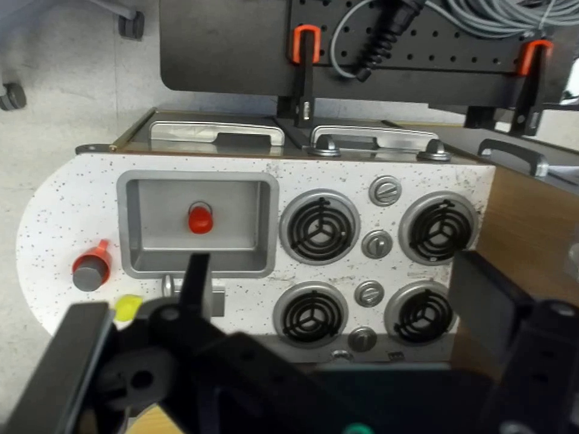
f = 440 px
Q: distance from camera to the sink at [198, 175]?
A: 67.2 cm
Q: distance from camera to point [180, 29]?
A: 47.7 cm
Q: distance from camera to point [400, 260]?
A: 79.6 cm
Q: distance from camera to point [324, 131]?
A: 78.9 cm
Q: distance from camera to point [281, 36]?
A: 52.2 cm
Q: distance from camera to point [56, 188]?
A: 65.1 cm
